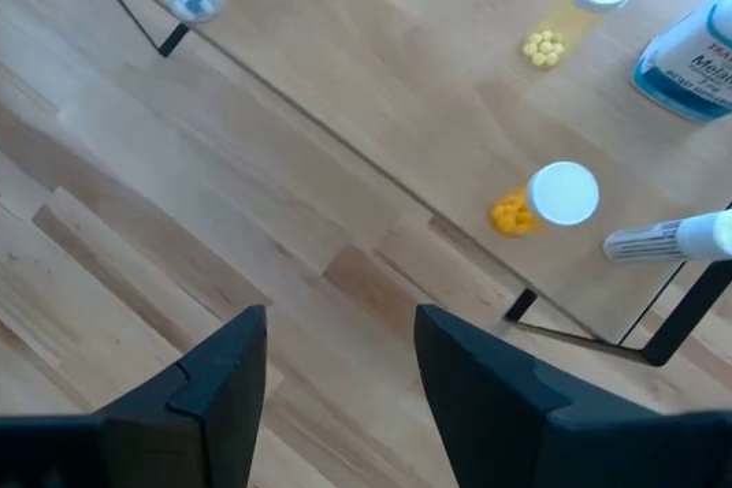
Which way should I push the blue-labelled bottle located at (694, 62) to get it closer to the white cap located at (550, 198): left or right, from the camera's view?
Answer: left
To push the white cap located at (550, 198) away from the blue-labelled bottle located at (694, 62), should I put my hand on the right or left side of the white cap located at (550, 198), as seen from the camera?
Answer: right
